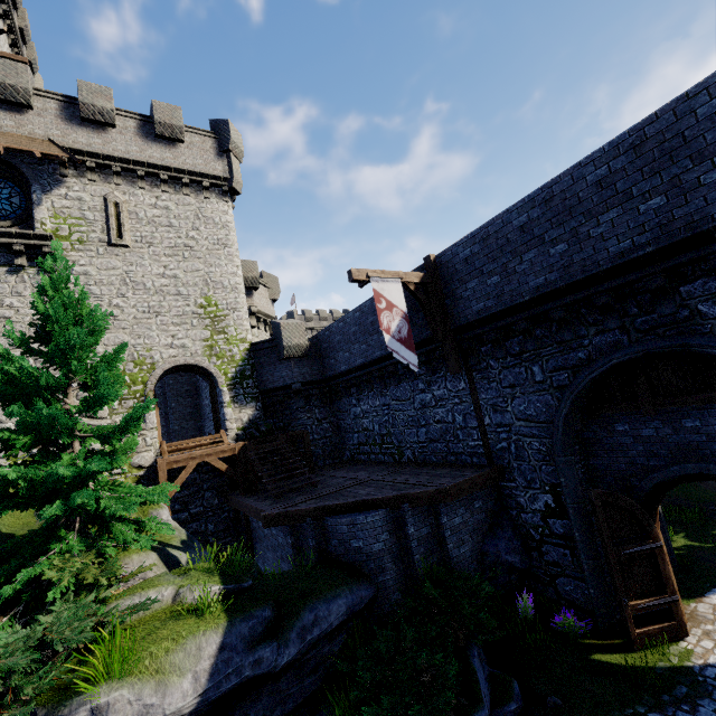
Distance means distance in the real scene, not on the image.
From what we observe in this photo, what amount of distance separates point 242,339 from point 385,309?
1099 cm

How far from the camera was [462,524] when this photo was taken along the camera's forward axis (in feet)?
33.4

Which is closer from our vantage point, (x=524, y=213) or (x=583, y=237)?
(x=583, y=237)

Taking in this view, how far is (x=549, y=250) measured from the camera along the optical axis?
8773 millimetres

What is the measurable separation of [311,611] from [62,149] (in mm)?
20220

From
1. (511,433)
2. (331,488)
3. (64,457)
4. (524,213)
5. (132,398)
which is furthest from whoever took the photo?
(132,398)

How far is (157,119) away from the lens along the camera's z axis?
18.0 m

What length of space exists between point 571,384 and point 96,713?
10.7 m

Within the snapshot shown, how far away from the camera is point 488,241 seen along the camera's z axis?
33.4 ft

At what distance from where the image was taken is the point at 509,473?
1079cm

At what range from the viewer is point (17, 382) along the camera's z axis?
24.0 feet

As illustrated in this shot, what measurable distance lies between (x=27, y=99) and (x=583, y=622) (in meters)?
27.2

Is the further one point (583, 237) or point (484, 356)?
point (484, 356)

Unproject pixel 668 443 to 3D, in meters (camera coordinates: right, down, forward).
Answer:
(7.20, 1.99, 8.30)

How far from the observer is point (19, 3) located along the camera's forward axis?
24.3 m

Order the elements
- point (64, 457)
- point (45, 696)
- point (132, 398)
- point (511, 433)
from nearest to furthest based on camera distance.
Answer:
point (45, 696)
point (64, 457)
point (511, 433)
point (132, 398)

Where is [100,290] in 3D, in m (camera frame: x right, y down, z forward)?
(-11.42, -3.00, 15.85)

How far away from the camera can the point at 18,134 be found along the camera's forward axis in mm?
15180

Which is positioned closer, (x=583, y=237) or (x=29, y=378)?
(x=29, y=378)

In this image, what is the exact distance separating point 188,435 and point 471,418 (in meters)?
19.0

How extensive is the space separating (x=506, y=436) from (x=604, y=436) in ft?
8.07

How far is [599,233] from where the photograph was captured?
25.8 ft

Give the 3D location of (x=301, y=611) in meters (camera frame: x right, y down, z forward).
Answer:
(-1.14, 5.09, 7.20)
